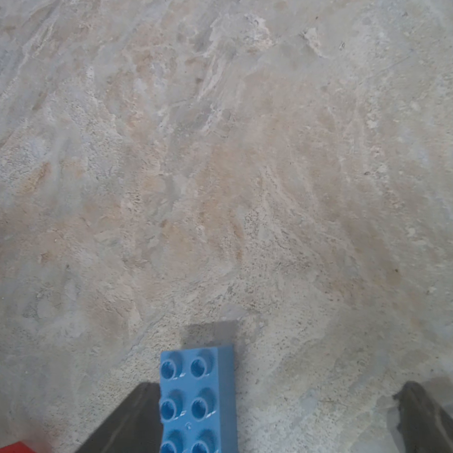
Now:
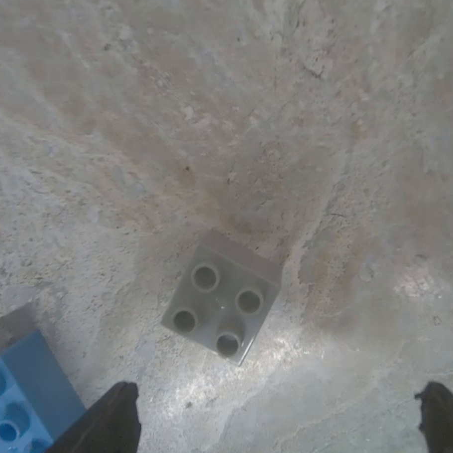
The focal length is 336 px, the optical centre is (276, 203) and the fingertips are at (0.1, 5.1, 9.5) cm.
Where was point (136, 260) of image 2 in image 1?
[330, 323]
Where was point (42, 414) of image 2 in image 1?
[220, 411]
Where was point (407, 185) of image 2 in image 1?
out of view
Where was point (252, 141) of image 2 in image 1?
out of view
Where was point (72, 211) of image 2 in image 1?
[297, 267]
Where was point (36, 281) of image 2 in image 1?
[249, 306]
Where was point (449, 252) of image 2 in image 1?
out of view
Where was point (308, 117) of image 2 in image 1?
out of view
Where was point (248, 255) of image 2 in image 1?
[427, 362]
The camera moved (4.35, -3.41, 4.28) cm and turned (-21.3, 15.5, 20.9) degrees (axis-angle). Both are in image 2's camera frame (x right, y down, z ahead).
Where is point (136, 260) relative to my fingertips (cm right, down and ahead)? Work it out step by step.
Match in image 1: (330, 323)
Lens distortion: small
Without the rotation = (330, 323) rotated by (21.3, -15.5, -20.9) degrees = (254, 185)
Parallax in x = 254 - 136 = 118 px
Pixels from centre = 254 - 276 = -22 px
Depth = (focal length × move right - pixels from centre × move ahead) / parallax = (336 × 4.35 - (-22) × 4.28) / 118 = (1461.6 - (-94.16)) / 118 = 1555.76 / 118 = 13.2 cm
Right of the camera = (x - centre x) × depth / focal length = (136 - 276) × 13.2 / 336 = -5.5 cm
Down from the camera = (y - centre y) × depth / focal length = (260 - 203) × 13.2 / 336 = 2.2 cm
From the fingertips = (right, down, depth) - fingertips = (-5.5, 2.2, 13.2) - (0.1, 5.1, 9.5) = (-5.6, -2.9, 3.7) cm
Between the fingers? no
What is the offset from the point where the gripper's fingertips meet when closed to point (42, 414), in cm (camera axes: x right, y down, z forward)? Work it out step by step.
Match in image 1: (220, 411)
Lens distortion: small
Without the rotation = (220, 411) rotated by (21.3, -15.5, -20.9) degrees = (189, 294)
Parallax in x = 189 - 42 = 147 px
Pixels from centre = 189 - 276 = -87 px
Depth = (focal length × move right - pixels from centre × move ahead) / parallax = (336 × 4.35 - (-87) × 4.28) / 147 = (1461.6 - (-372.36)) / 147 = 1833.96 / 147 = 12.5 cm
Right of the camera ≈ -8.8 cm
Down from the camera ≈ 7.4 cm
From the fingertips = (right, down, depth) - fingertips = (-8.8, 7.4, 12.5) - (0.1, 5.1, 9.5) = (-8.9, 2.3, 3.0) cm
Between the fingers? no
